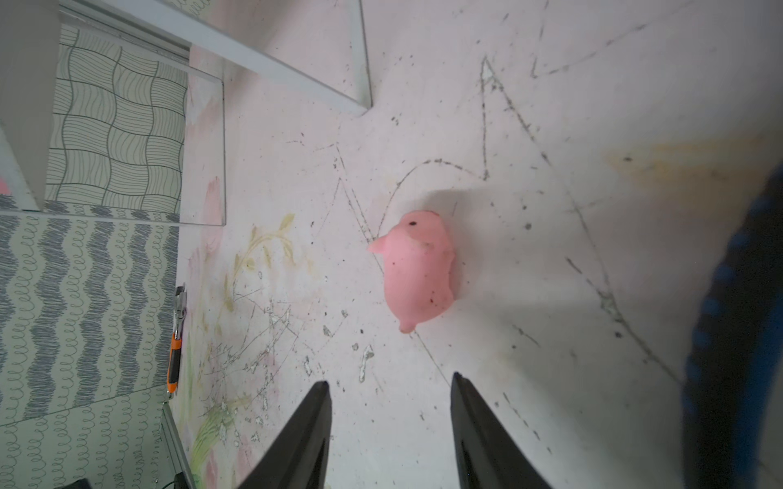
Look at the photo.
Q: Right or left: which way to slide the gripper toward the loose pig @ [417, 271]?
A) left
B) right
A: B) right
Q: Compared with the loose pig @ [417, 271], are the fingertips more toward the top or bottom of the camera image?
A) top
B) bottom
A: B) bottom
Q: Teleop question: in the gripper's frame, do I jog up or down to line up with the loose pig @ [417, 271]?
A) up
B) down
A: A) up
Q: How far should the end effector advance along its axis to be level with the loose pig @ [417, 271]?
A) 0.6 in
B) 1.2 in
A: B) 1.2 in
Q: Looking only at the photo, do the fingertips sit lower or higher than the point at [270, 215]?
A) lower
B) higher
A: A) lower
